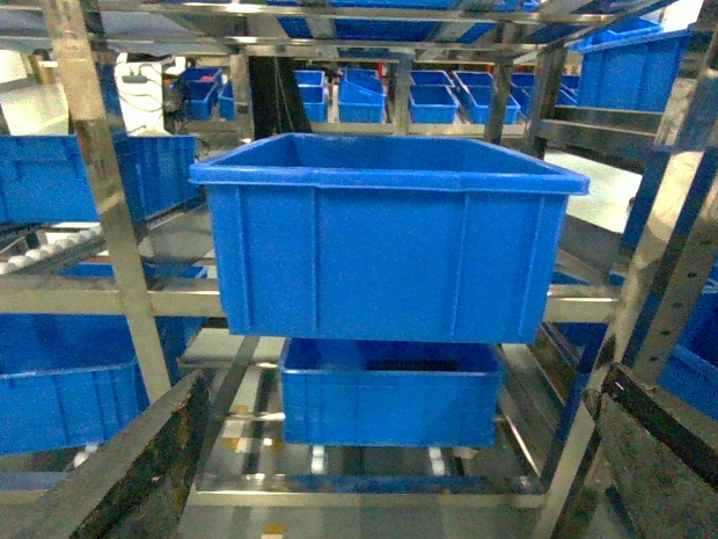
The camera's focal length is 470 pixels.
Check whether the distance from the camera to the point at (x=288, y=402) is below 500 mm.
no
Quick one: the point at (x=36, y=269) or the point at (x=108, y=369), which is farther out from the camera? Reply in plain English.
Between the point at (x=108, y=369) and the point at (x=36, y=269), the one lying at greater depth is the point at (x=108, y=369).
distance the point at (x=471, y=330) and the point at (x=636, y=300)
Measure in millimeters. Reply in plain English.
The direct distance between the point at (x=471, y=330) and the point at (x=636, y=300) works out to 303 mm.
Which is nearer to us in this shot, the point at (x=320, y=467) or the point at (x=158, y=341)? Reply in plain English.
Measured from the camera, the closer of the point at (x=320, y=467) and the point at (x=158, y=341) is the point at (x=158, y=341).
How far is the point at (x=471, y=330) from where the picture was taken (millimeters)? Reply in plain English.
The image puts the point at (x=471, y=330) at a depth of 465 mm.
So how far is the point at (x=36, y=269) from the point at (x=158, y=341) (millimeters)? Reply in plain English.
The straight-line distance between the point at (x=36, y=269) and the point at (x=158, y=341) is 253 mm.
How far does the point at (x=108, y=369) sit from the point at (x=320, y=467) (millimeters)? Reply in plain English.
The point at (x=108, y=369) lies at a distance from the point at (x=320, y=467) of about 424 mm.
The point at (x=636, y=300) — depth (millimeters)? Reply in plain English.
From where the picture was taken, the point at (x=636, y=300) is about 620 mm away.
